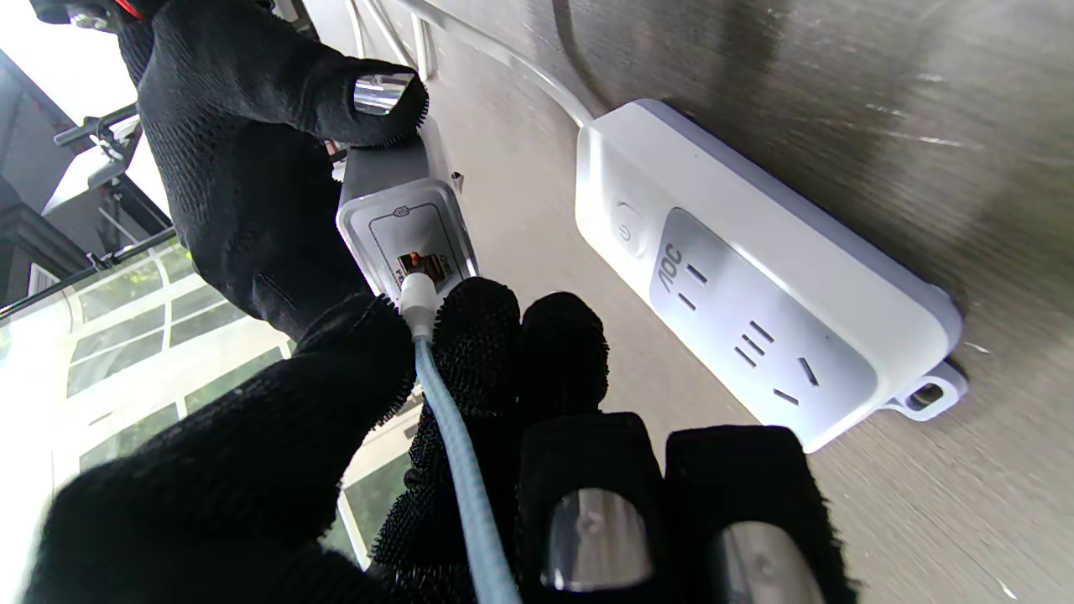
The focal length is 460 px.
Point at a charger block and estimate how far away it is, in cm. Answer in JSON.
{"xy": [822, 332], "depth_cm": 9.8}
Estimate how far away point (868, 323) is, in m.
0.094
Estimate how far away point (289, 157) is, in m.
0.166
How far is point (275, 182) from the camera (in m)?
0.161
